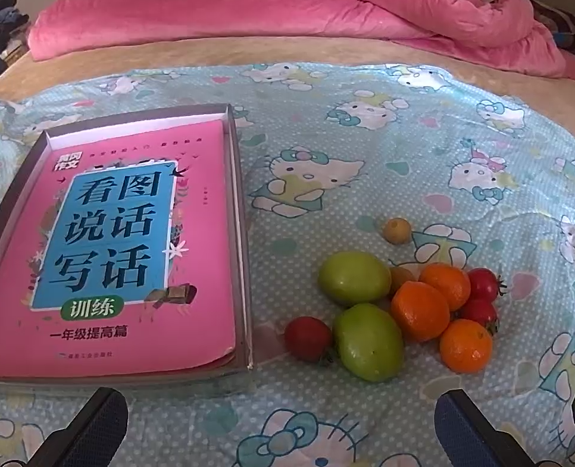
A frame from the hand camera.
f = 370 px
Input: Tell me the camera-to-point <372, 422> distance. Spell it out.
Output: twenty centimetres
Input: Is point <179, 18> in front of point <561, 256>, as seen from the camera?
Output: no
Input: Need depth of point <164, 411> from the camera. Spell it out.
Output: nineteen centimetres
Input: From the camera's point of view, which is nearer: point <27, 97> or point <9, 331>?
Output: point <9, 331>
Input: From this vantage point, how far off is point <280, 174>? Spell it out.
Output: thirty-six centimetres
